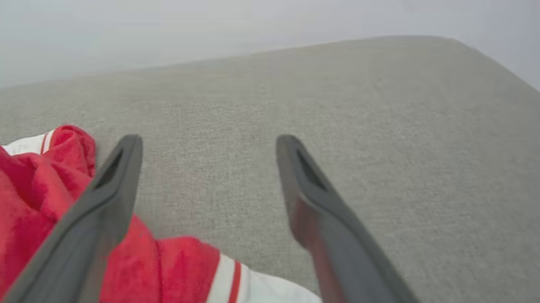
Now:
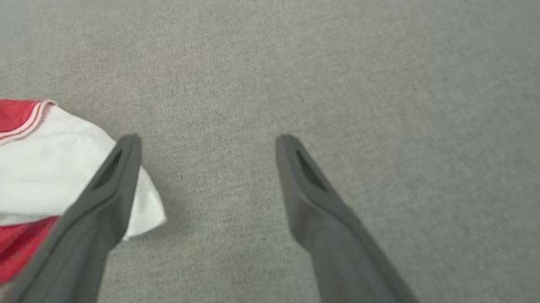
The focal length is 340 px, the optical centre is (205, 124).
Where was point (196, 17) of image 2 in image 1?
[239, 140]
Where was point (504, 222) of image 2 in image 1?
out of view
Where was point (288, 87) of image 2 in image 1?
hidden
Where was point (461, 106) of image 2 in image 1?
[523, 283]
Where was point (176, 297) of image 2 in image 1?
out of view
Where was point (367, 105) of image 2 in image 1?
[423, 270]
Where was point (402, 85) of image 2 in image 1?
[458, 249]
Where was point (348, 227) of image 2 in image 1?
on the gripper
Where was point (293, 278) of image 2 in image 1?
out of view
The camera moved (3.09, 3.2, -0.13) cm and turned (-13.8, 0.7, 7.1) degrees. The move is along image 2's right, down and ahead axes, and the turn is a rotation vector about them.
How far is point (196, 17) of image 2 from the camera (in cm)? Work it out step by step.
Match in image 1: (239, 140)
Lens distortion: small
Without the rotation = (239, 140) rotated by (13.8, -0.7, -7.1) degrees = (232, 53)
Parallax in x = 232 - 196 = 36 px
Pixels from centre = 232 - 205 = 27 px
Depth = (focal length * move right - pixels from centre * move ahead) / parallax = (340 * 3.09 - 27 * (-0.13)) / 36 = (1050.6 - (-3.51)) / 36 = 1054.11 / 36 = 29.3 cm
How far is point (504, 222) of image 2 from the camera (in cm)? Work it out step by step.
Match in image 1: out of view, so can't triangulate
Estimated depth ≈ 15.9 cm
